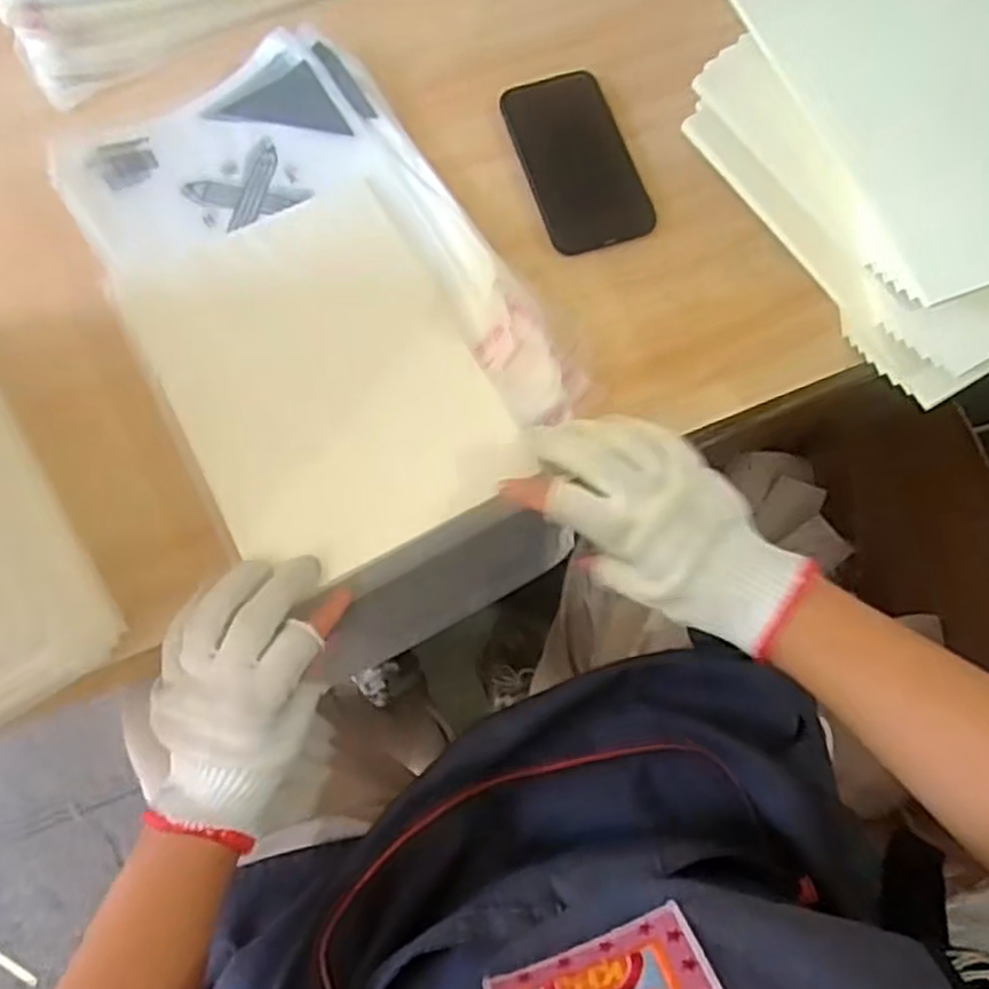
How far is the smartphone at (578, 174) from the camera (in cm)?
59.4
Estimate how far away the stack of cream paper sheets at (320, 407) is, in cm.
52.6
